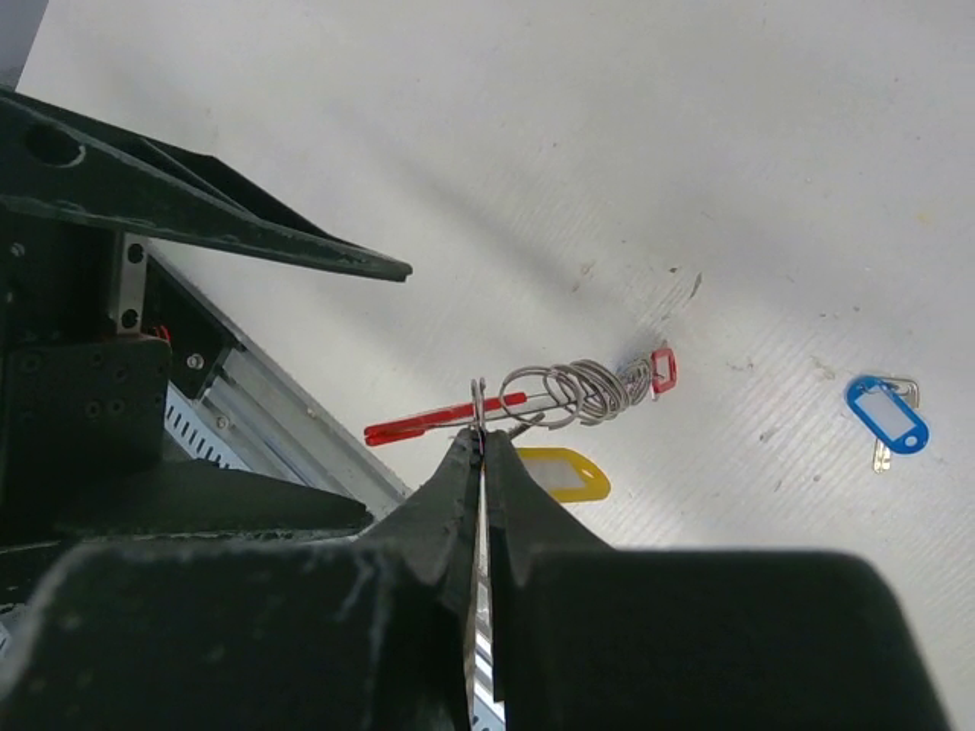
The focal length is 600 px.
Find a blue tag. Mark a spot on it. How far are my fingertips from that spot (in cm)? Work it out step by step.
Where the fingertips would meet: at (484, 440), depth ≈ 14.9 cm
Blue tag: at (875, 402), depth ≈ 32.2 cm
Ahead = object depth − fingertip depth = 32.2 − 14.9 = 17.3 cm
Right of the fingertips ≈ 21.3 cm
Down from the fingertips ≈ 0.0 cm
Total distance = √(ahead² + right² + down²) = √(17.3² + 21.3² + 0.0²) = 27.4 cm
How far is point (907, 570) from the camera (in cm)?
32.6
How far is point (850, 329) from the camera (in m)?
0.327
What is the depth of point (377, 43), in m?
0.420
